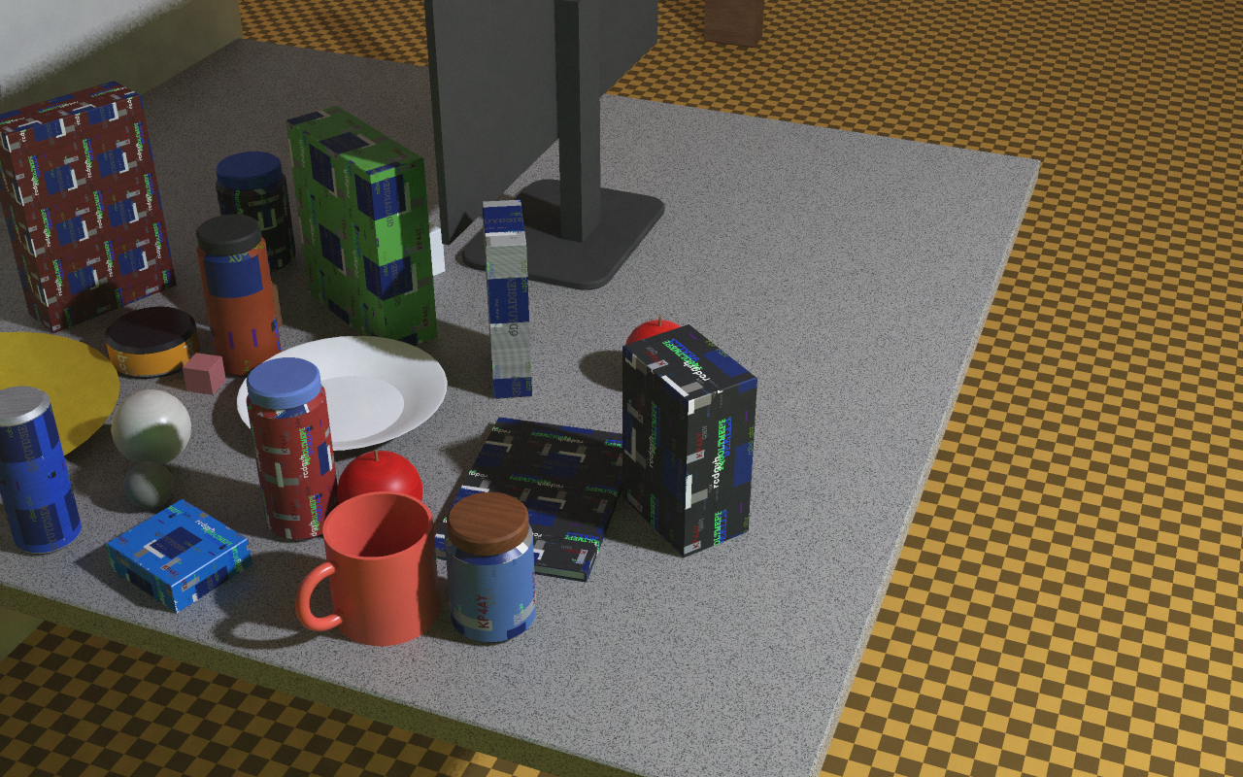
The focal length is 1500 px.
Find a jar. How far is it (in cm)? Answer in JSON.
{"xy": [292, 446], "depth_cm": 117.6}
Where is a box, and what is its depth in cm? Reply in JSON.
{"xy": [507, 298], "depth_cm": 135.0}
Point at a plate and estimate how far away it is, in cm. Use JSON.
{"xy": [369, 387], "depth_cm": 141.8}
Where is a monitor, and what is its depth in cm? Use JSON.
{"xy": [520, 108], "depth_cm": 148.2}
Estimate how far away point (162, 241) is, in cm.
155.3
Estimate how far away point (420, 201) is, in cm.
141.3
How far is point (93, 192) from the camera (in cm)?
147.5
